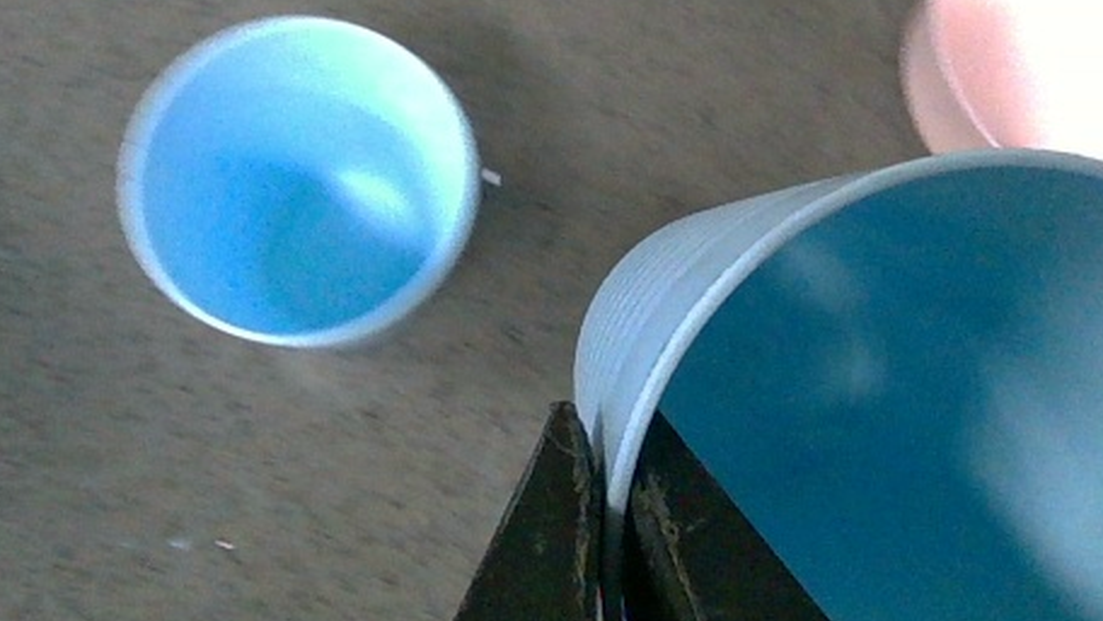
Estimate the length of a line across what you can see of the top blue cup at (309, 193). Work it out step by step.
Actual size ≈ 7.8 cm
Endpoints: (177, 61), (420, 304)
Apparent size = sqrt((420 - 177)^2 + (304 - 61)^2) = 344 px
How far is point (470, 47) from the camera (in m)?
0.32
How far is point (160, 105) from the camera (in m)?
0.21
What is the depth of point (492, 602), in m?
0.07
